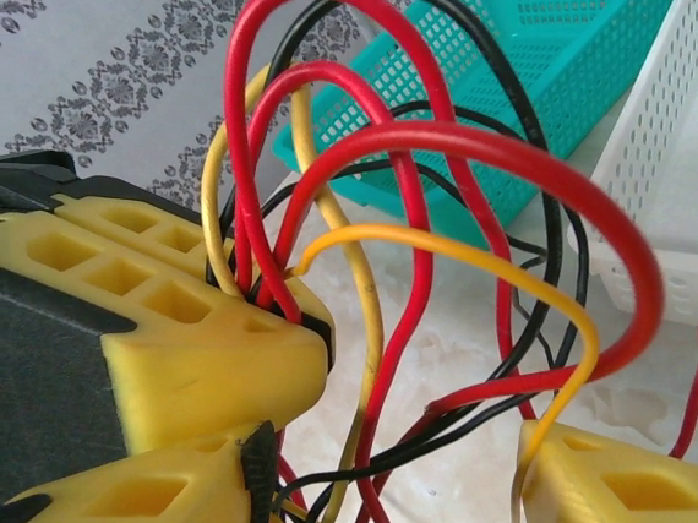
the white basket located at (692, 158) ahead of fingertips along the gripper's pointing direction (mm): 276
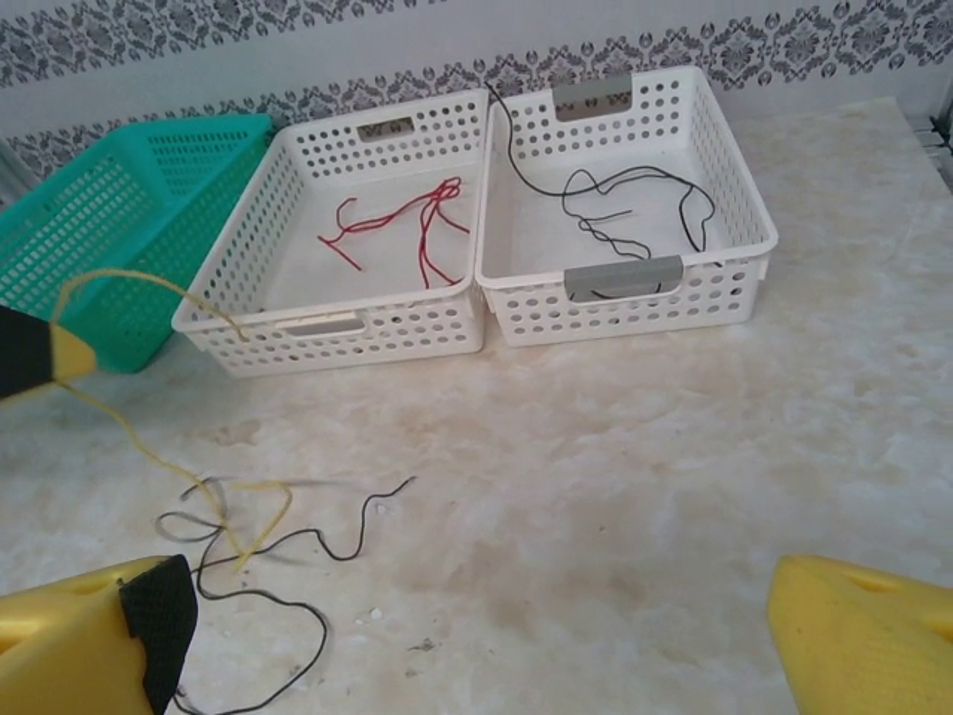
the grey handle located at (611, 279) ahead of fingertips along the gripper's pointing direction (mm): 319
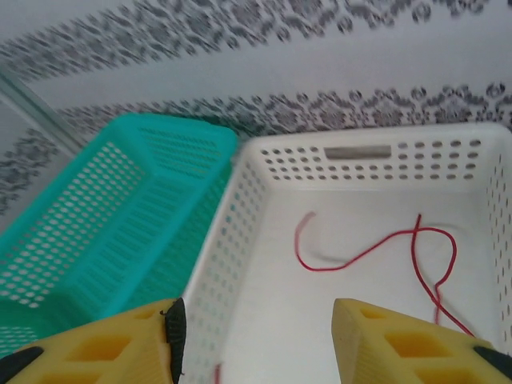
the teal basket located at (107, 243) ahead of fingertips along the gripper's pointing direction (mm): 331
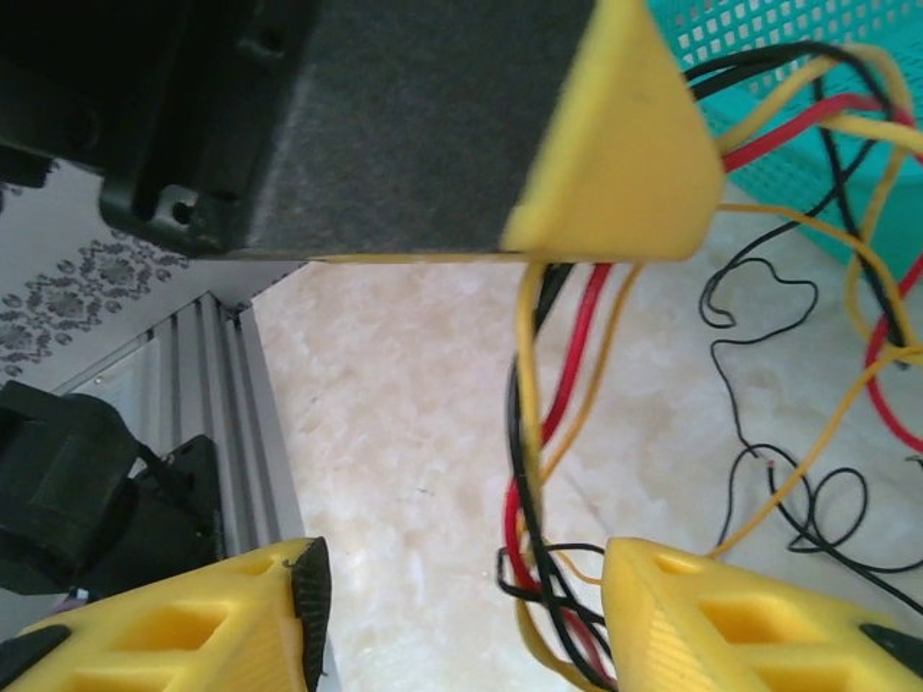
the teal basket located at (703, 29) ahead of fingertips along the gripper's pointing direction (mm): 381
